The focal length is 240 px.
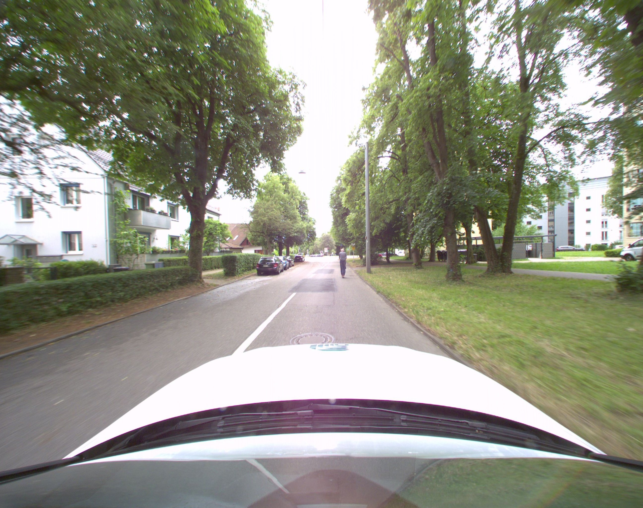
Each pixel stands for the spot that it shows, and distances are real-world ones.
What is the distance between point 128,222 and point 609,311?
71.9 ft

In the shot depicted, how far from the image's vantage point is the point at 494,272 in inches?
500

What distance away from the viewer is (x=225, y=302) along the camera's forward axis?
312 inches

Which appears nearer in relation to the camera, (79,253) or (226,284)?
(226,284)

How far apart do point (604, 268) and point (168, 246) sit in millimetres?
28562

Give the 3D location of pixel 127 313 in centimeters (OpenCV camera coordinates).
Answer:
(-548, 166, 666)

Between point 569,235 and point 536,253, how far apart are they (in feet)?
148

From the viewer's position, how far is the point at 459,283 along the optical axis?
974 centimetres

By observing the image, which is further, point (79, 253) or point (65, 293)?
point (79, 253)

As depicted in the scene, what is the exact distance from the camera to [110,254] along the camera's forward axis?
15063 millimetres

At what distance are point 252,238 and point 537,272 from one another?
35.0 m

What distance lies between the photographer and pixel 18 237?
47.8 feet

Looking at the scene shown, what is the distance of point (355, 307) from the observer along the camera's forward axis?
6.89 metres

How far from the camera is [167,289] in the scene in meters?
9.56

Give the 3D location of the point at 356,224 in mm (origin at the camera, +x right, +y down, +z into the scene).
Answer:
(2827, -2520, 22002)

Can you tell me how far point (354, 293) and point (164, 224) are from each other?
55.9 feet

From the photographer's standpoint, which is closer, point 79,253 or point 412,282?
point 412,282

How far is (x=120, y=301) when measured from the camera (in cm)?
741

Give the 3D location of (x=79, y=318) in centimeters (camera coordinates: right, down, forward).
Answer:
(-596, 158, 582)

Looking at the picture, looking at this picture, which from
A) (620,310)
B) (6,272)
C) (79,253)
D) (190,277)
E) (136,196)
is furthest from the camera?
(136,196)

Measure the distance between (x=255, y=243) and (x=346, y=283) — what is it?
31.2 meters

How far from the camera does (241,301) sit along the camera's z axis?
810cm

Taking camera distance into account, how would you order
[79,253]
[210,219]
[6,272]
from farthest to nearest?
[210,219]
[79,253]
[6,272]
